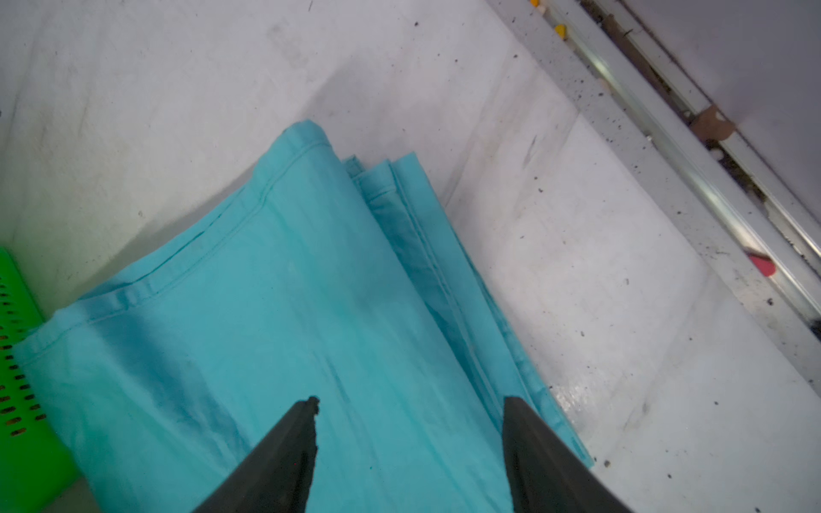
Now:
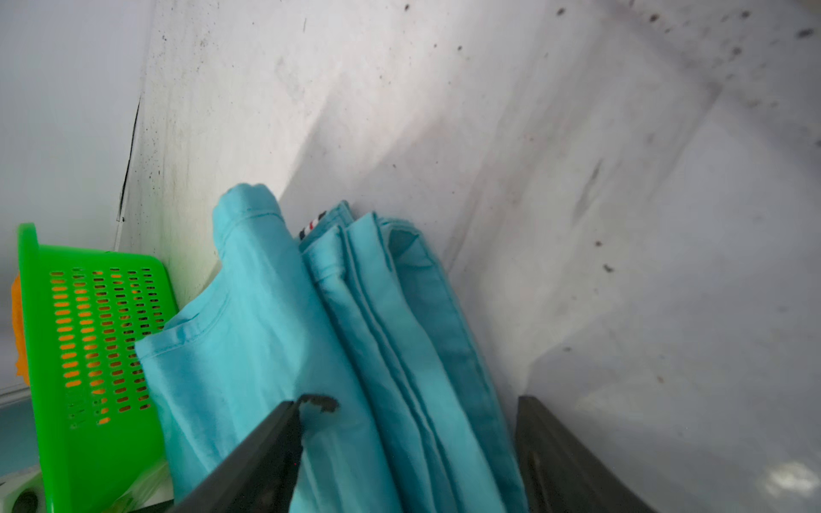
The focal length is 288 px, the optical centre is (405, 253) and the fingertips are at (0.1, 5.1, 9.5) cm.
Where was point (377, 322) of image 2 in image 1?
[419, 225]
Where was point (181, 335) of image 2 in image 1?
[123, 300]
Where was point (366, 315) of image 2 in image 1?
[412, 219]
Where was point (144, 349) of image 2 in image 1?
[73, 318]
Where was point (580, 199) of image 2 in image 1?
[526, 155]
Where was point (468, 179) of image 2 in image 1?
[461, 142]
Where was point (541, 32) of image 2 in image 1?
[505, 64]
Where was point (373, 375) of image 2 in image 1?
[418, 263]
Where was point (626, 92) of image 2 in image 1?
[546, 103]
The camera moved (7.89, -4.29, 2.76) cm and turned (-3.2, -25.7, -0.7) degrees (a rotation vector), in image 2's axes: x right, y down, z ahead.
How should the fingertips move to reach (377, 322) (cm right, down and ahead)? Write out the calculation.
Same point in image 1: (419, 225)
Lens distortion: small
Without the rotation = (419, 225) rotated by (3.2, 25.7, 0.7) degrees = (563, 204)
Shift in x = 563 - 377 = 186 px
Pixels from centre = 563 - 405 = 158 px
Depth = (focal length * move right - pixels from centre * move ahead) / shift = (288 * 7.89 - 158 * 2.76) / 186 = (2272.32 - 436.08) / 186 = 1836.24 / 186 = 9.9 cm
Right of the camera: about -1.0 cm
Down from the camera: about 2.2 cm
Offset = (right, down, depth) - fingertips = (-1.0, 2.2, 9.9) - (0.1, 5.1, 9.5) = (-1.1, -2.9, 0.4) cm
Between the fingers? no
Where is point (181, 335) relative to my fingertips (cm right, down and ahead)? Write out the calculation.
Same point in image 1: (123, 300)
Lens distortion: small
Without the rotation = (123, 300) rotated by (3.2, 25.7, 0.7) degrees = (308, 272)
Shift in x = 308 - 181 = 127 px
Pixels from centre = 308 - 405 = -97 px
Depth = (focal length * move right - pixels from centre * move ahead) / shift = (288 * 7.89 - (-97) * 2.76) / 127 = (2272.32 - (-267.72)) / 127 = 2540.04 / 127 = 20.0 cm
Right of the camera: about -15.6 cm
Down from the camera: about 5.3 cm
Offset = (right, down, depth) - fingertips = (-15.6, 5.3, 20.0) - (0.1, 5.1, 9.5) = (-15.7, 0.2, 10.5) cm
Between the fingers? no
